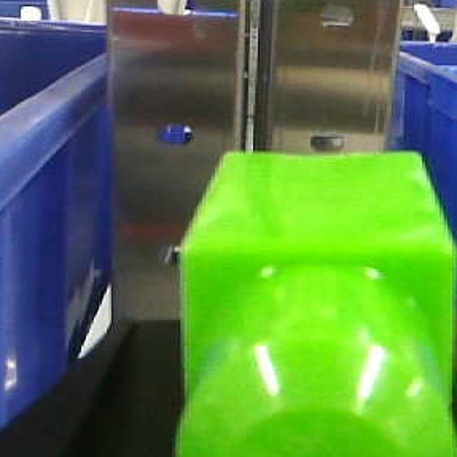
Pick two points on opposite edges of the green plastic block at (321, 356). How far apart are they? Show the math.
True size: about 3.1 cm
Edges: (183, 356), (454, 356)
Size in the image = 454 - 183 = 271 px
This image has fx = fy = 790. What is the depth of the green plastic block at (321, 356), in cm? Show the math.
Depth = focal length * true size / size in the image = 790 * 3.1 / 271 = 9.0 cm
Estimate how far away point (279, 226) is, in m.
0.089
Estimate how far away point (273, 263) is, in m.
0.087
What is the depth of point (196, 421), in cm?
7.9
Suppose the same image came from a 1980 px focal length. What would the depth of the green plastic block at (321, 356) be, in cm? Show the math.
Depth = focal length * true size / size in the image = 1980 * 3.1 / 271 = 22.6 cm
